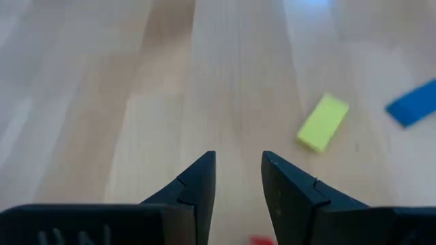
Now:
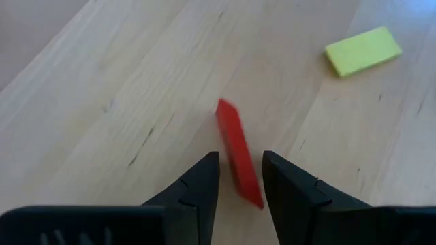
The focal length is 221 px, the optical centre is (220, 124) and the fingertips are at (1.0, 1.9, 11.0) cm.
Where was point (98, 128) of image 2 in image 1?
out of view
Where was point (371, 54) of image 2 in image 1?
[331, 123]
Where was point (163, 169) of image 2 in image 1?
out of view
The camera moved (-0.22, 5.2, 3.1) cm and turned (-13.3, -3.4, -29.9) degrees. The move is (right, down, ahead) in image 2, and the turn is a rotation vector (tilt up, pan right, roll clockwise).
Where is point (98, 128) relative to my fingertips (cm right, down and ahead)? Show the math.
In image 1: out of view, so can't triangulate
Estimated depth ≈ 10.5 cm
Right of the camera = (x - centre x) · depth / focal length = (98 - 220) · 10.5 / 221 = -5.8 cm
Down from the camera = (y - centre y) · depth / focal length = (128 - 124) · 10.5 / 221 = 0.2 cm
Offset = (right, down, depth) - fingertips = (-5.8, 0.2, 10.5) - (1.0, 1.9, 11.0) = (-6.8, -1.7, -0.5) cm
Between the fingers? no
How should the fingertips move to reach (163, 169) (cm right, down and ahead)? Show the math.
In image 1: out of view, so can't triangulate
Estimated depth ≈ 10.3 cm
Right of the camera = (x - centre x) · depth / focal length = (163 - 220) · 10.3 / 221 = -2.7 cm
Down from the camera = (y - centre y) · depth / focal length = (169 - 124) · 10.3 / 221 = 2.1 cm
Offset = (right, down, depth) - fingertips = (-2.7, 2.1, 10.3) - (1.0, 1.9, 11.0) = (-3.7, 0.2, -0.7) cm
Between the fingers? maybe
